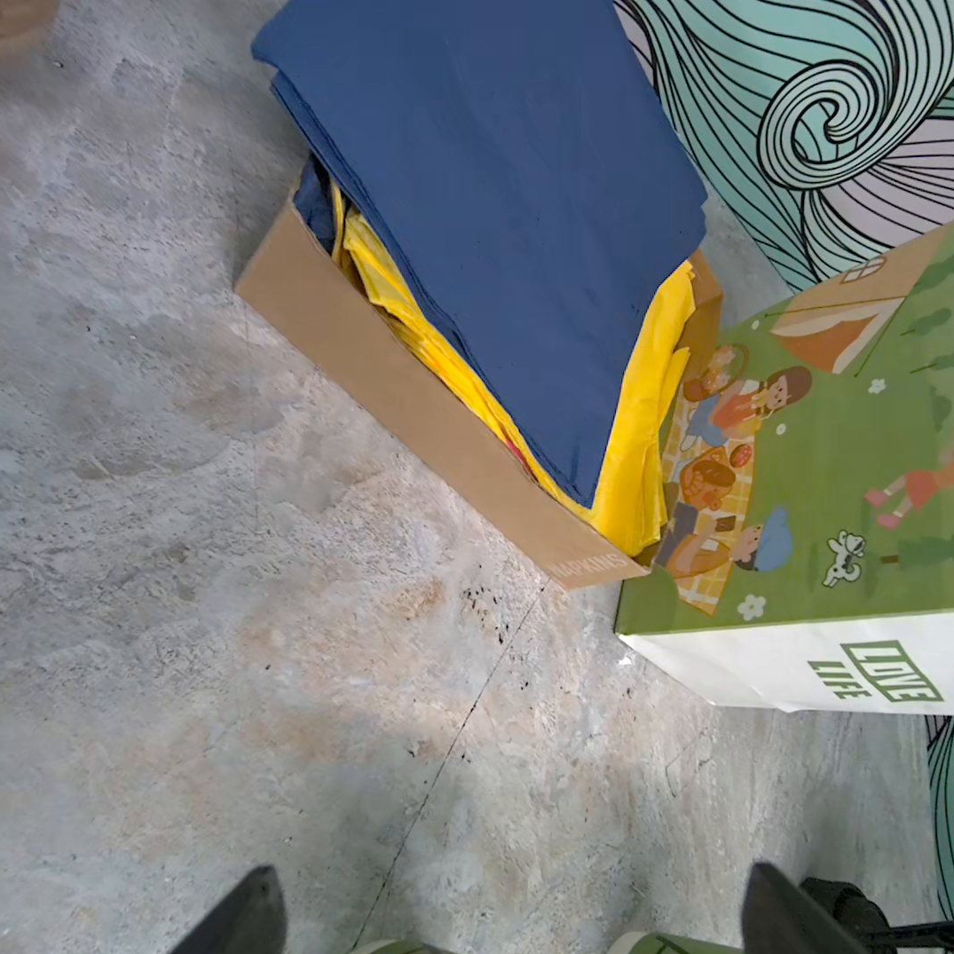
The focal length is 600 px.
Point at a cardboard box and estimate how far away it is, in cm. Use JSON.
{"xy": [294, 286], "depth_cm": 21.6}
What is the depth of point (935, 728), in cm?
73.5
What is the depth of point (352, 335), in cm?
22.3
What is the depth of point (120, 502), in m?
0.20
